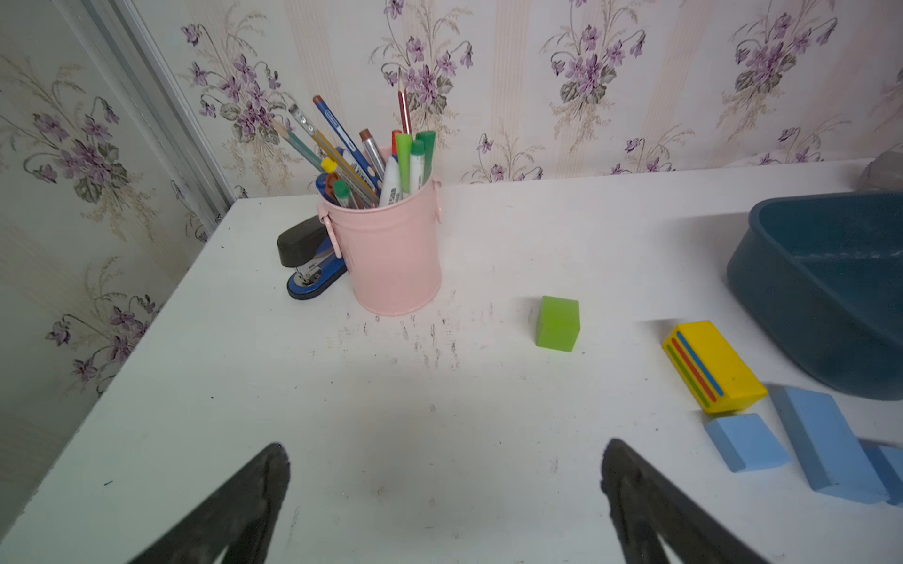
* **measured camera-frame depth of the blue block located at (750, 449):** 19.9 centimetres
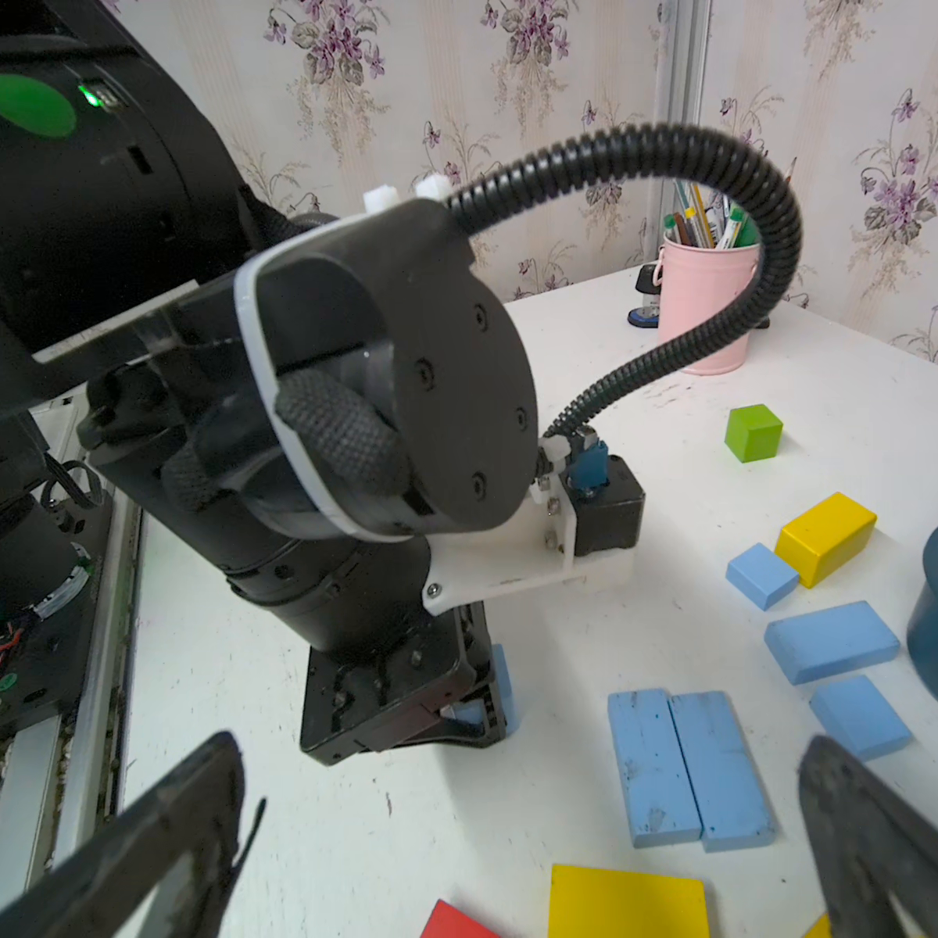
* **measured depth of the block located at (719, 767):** 24.1 centimetres
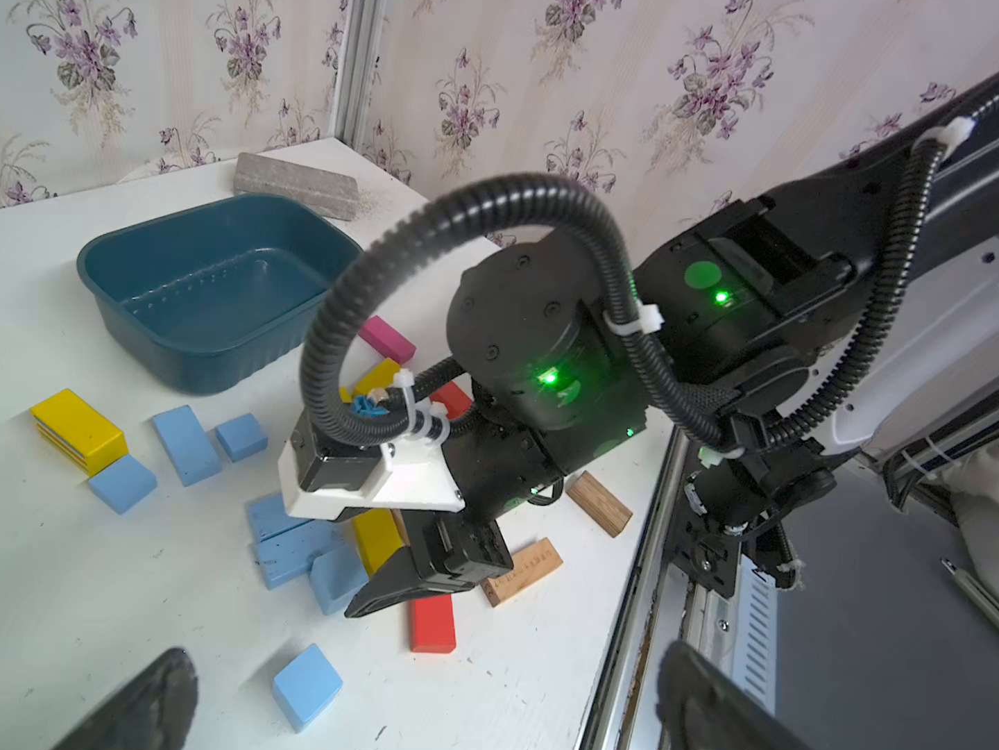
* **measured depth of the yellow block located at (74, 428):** 33.0 centimetres
